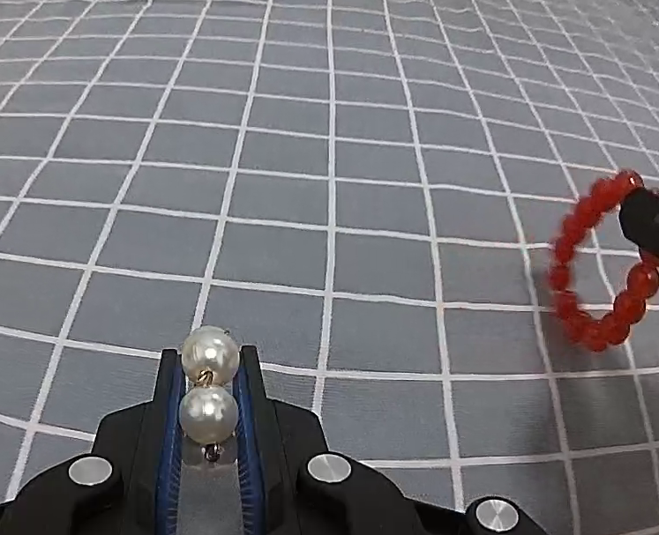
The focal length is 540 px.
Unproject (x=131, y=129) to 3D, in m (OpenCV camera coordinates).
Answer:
(-0.107, -0.077, 0.277)

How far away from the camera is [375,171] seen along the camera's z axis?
0.284 m

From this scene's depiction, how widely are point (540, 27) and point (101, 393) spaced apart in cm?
51.0

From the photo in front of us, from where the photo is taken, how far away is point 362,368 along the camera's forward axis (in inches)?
8.06

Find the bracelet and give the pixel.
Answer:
[577, 271]

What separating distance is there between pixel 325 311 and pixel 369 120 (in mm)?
144

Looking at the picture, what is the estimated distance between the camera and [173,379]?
105 mm

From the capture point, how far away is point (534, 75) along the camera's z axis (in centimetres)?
40.6

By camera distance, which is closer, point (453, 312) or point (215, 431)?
point (215, 431)

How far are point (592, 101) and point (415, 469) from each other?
1.153 ft

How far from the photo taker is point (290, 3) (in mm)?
415

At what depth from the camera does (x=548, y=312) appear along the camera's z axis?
0.240 metres

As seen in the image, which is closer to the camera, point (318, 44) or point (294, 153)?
point (294, 153)

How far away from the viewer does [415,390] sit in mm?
202

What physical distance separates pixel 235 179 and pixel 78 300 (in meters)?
0.100

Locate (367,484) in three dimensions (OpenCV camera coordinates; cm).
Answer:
(0.7, 3.2, 7.5)

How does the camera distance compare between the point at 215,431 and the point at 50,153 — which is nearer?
the point at 215,431

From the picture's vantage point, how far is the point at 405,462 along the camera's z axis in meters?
0.182
